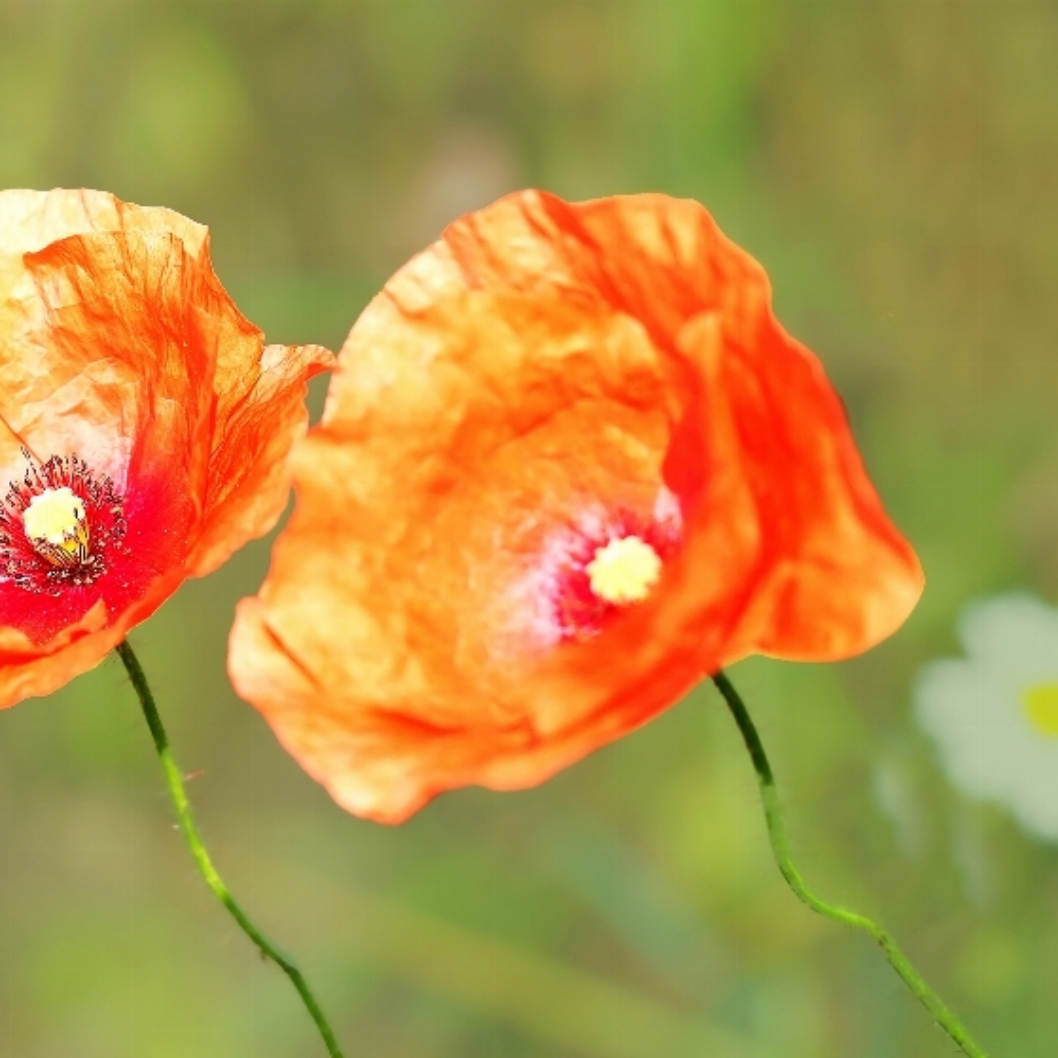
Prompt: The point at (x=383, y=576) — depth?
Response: About 29cm.

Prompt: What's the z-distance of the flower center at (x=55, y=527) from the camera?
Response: About 31cm.

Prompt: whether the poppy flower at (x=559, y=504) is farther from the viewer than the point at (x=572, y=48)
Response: No.

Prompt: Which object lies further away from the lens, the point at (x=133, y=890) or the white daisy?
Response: The point at (x=133, y=890).

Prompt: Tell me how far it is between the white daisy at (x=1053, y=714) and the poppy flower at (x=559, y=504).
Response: About 13cm.

